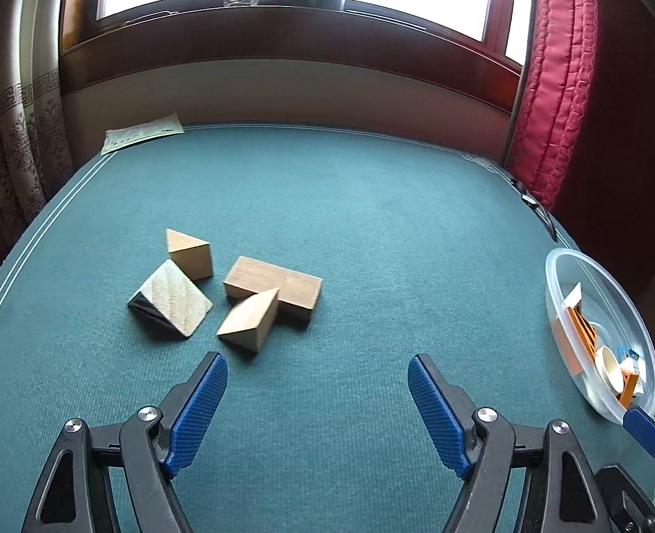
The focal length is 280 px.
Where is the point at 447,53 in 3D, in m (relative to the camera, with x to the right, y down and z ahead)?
(0.258, -0.451, 0.434)

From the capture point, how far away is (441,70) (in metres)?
0.460

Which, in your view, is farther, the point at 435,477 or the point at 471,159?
the point at 471,159

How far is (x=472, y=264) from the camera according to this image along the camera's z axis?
0.250 m

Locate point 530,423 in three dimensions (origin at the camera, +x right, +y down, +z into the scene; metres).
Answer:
(0.144, 0.106, 0.138)

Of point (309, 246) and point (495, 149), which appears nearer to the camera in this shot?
point (309, 246)

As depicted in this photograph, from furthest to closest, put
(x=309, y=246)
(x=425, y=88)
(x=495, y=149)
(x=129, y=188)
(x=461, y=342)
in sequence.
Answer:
(x=495, y=149) → (x=425, y=88) → (x=129, y=188) → (x=309, y=246) → (x=461, y=342)

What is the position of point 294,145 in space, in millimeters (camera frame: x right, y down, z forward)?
(-47, -175, 385)

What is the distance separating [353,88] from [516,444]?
583 millimetres

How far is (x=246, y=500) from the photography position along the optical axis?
0.315ft

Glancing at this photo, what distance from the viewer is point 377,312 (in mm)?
193

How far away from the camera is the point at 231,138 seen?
15.13 inches

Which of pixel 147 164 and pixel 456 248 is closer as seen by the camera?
pixel 456 248

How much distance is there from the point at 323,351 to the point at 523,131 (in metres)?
0.605

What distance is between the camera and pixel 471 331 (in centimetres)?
19.1

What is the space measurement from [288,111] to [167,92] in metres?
0.255

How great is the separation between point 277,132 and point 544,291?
0.435 m

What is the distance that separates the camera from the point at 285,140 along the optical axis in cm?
39.7

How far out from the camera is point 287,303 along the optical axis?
0.171m

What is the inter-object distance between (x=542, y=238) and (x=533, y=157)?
9.14 inches

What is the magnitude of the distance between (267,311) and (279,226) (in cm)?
11.1

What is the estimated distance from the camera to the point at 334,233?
0.818 feet

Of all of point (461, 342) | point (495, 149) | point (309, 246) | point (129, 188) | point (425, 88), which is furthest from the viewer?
point (495, 149)
